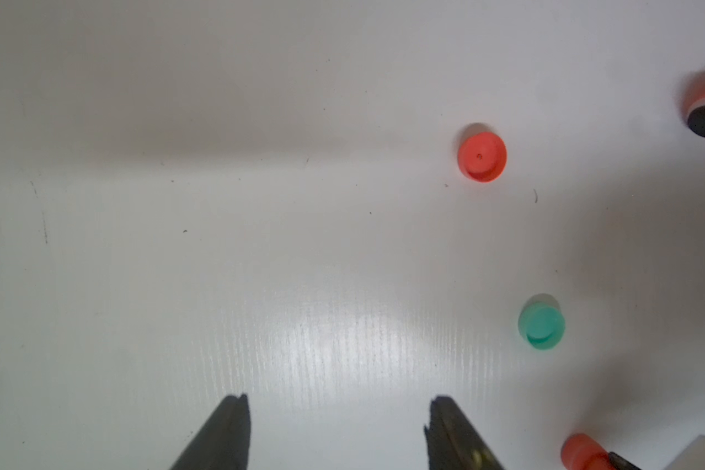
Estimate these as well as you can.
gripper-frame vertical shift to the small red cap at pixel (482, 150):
2 cm up
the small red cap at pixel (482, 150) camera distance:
21 cm
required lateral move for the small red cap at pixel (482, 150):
Right
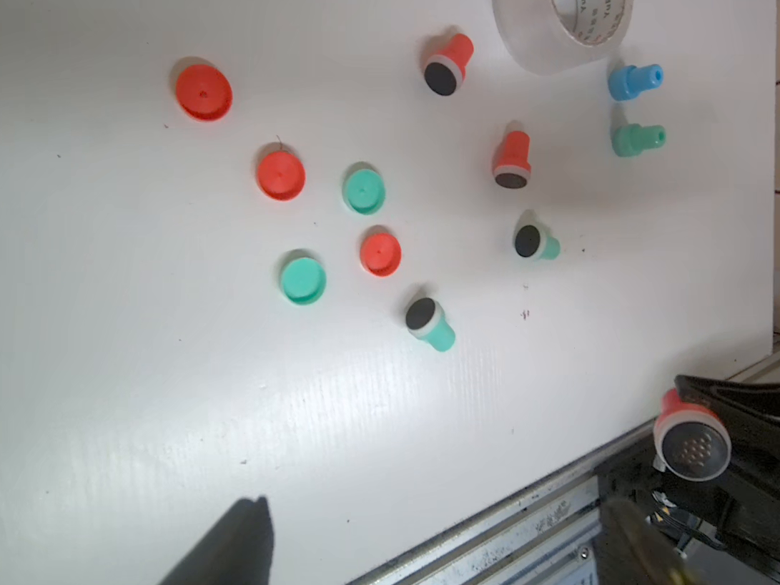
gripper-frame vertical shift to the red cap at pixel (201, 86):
5 cm up
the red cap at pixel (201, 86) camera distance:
25 cm
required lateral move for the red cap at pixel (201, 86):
Left
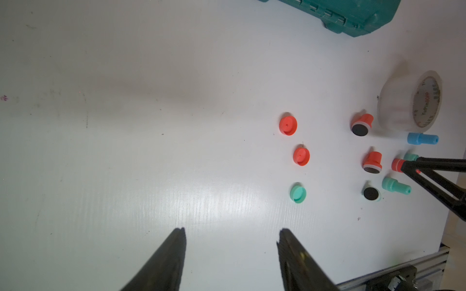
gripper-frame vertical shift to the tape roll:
3 cm up
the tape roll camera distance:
26 cm
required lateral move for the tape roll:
Right
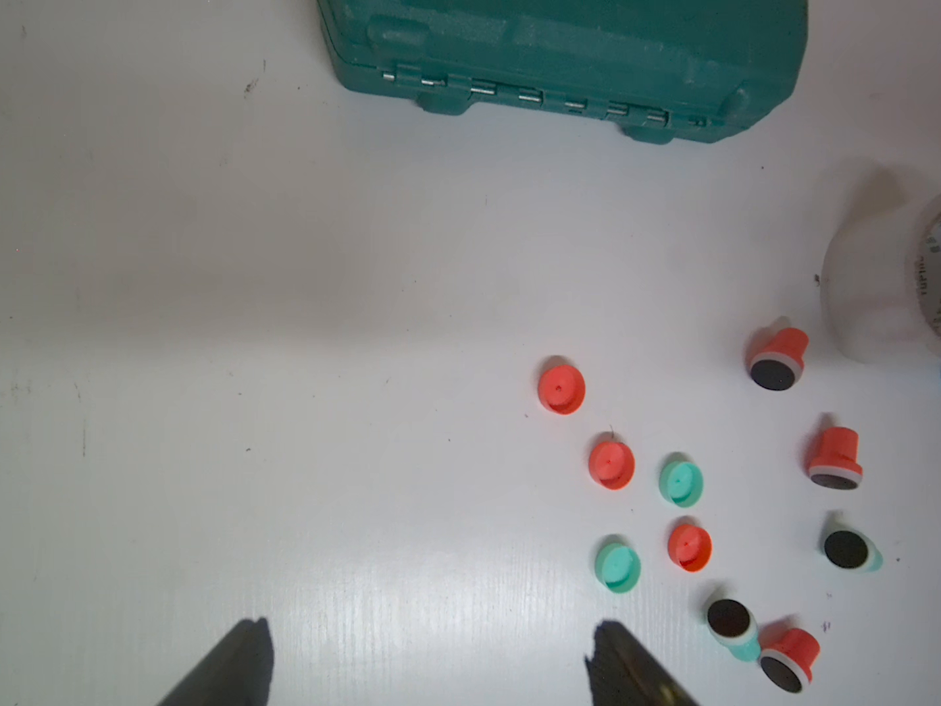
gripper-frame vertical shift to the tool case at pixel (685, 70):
12 cm up
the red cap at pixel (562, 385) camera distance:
25 cm
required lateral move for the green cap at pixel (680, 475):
Right
